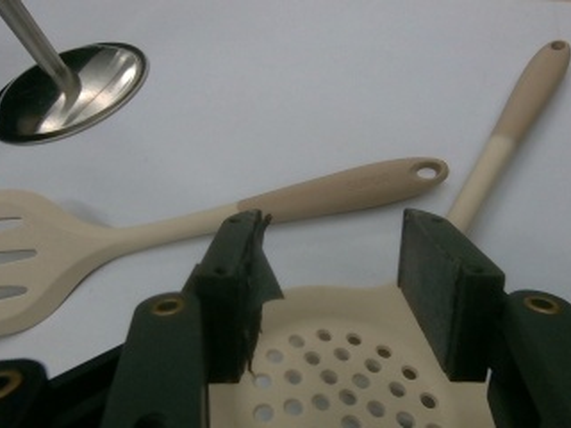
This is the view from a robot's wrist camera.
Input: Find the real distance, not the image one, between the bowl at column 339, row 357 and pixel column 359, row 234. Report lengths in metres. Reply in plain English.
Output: Between the bowl at column 339, row 357 and pixel column 359, row 234, the distance is 0.070 metres.
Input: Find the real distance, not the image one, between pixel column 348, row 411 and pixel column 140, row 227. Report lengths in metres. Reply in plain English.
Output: Between pixel column 348, row 411 and pixel column 140, row 227, the distance is 0.153 metres.
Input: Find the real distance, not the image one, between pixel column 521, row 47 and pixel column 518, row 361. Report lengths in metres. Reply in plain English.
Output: Between pixel column 521, row 47 and pixel column 518, row 361, the distance is 0.282 metres.
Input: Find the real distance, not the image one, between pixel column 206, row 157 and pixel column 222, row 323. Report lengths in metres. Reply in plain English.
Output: Between pixel column 206, row 157 and pixel column 222, row 323, the distance is 0.199 metres.
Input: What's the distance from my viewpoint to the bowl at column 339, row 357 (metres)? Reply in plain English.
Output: The bowl at column 339, row 357 sits 0.148 metres from the camera.
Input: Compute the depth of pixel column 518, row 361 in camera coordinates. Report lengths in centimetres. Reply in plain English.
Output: Measured from the camera, pixel column 518, row 361 is 5.9 centimetres away.
